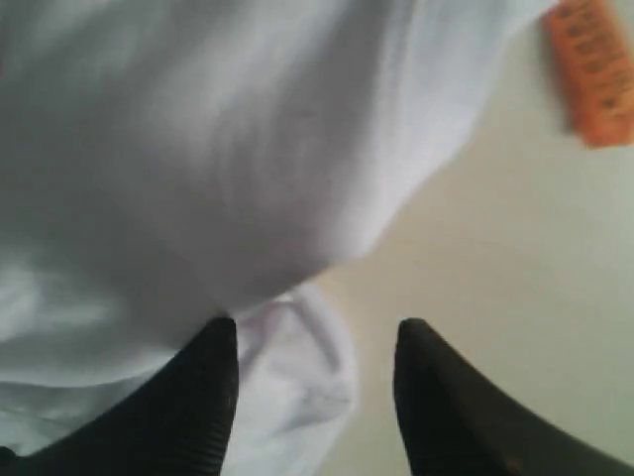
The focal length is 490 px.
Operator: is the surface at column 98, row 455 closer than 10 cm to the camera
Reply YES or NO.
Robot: YES
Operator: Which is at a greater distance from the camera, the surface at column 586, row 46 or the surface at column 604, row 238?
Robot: the surface at column 604, row 238
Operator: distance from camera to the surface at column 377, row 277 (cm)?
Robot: approximately 15.1 cm
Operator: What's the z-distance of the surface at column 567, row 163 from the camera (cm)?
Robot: approximately 14.1 cm
